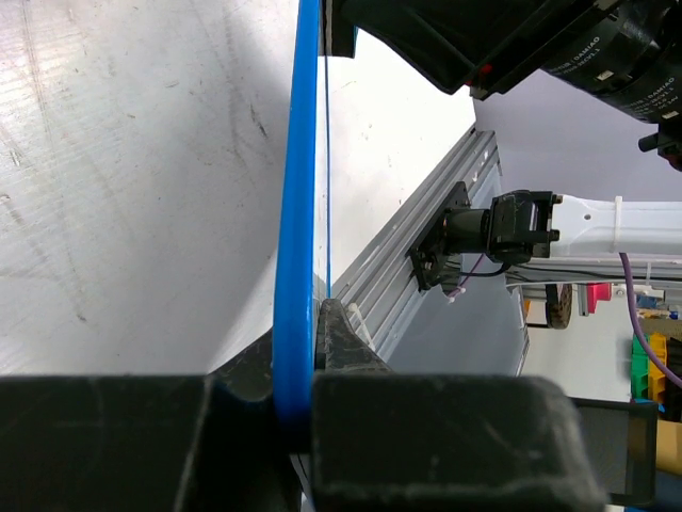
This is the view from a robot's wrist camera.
[request] What depth would a depth sensor at the camera report for the spot at (451, 172)?
[reply] 63.4 cm
[request] Checking: how far is the spot at (305, 224) from my camera right now?
[reply] 7.2 cm
[request] Tell me how far into the scene the spot at (633, 345) sits, measured from the camera.
[reply] 257.3 cm
[request] Depth order question: does the spot at (403, 495) come after the spot at (80, 287) going away from the camera? Answer yes or no.
[reply] no
[request] Of the two, the spot at (197, 355) and the spot at (391, 318), which one is farther back?
[reply] the spot at (391, 318)
[request] Now find how far the spot at (80, 287) is from the spot at (633, 345).
[reply] 313.1 cm
